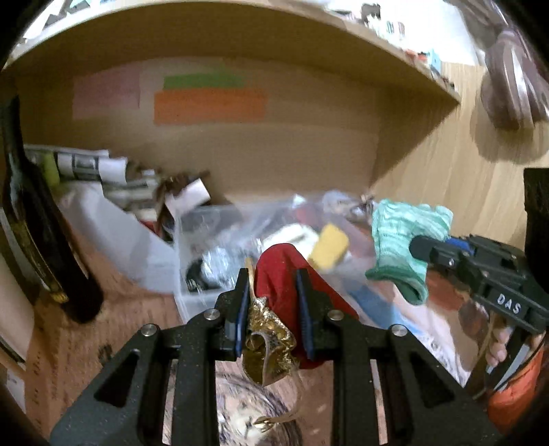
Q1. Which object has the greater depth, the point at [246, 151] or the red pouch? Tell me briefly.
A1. The point at [246, 151] is deeper.

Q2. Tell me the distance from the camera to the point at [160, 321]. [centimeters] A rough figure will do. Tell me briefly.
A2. Roughly 21 centimetres.

